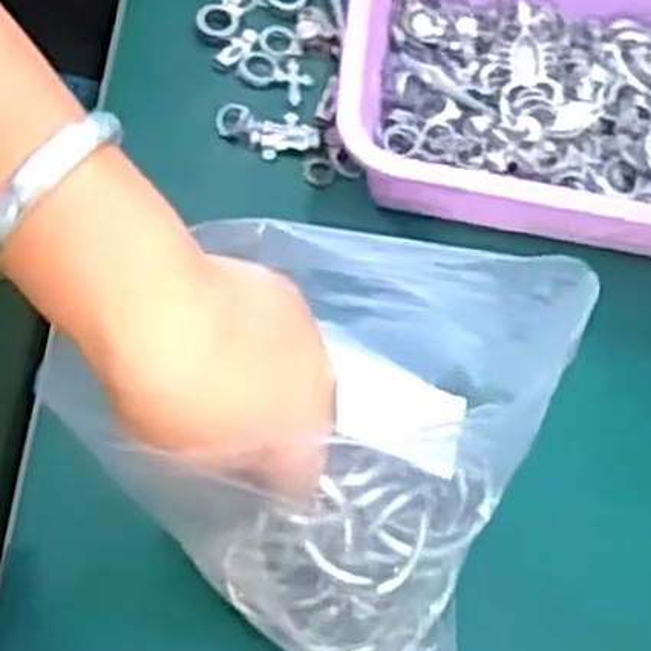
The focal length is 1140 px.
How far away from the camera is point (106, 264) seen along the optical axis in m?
0.337

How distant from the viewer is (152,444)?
1.204 feet

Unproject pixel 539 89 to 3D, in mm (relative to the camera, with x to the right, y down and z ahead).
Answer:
(127, -140, 669)

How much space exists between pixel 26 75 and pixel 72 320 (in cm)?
7.5

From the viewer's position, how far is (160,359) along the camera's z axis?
0.347 meters

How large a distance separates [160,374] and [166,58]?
15.51 inches

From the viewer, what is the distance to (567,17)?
727 mm

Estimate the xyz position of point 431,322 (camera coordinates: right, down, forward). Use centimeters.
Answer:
(4.2, -0.2, 45.4)

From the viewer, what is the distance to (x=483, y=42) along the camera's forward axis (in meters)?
0.711

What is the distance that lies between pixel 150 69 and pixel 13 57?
36.6 centimetres

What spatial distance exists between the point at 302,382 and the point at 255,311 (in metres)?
0.029

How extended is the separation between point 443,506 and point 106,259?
0.207 m

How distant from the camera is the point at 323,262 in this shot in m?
0.421

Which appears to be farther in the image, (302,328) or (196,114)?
(196,114)

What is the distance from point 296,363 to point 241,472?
4.1 cm

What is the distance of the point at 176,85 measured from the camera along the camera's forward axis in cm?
68.5

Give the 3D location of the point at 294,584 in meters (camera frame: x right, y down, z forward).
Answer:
(-0.013, 0.109, 0.485)

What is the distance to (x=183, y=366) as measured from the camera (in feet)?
1.144

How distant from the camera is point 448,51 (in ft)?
2.308
